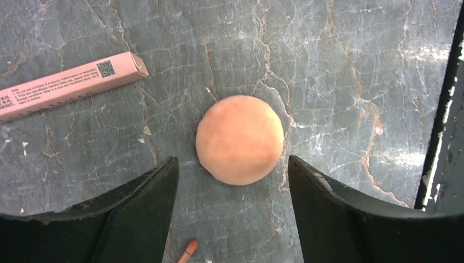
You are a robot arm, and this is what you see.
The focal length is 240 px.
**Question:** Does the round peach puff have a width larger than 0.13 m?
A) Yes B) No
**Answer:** B

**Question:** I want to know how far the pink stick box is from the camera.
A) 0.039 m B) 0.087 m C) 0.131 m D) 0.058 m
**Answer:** C

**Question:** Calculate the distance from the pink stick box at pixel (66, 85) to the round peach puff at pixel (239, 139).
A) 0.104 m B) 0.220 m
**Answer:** A

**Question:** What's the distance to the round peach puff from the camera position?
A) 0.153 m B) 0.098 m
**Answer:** A

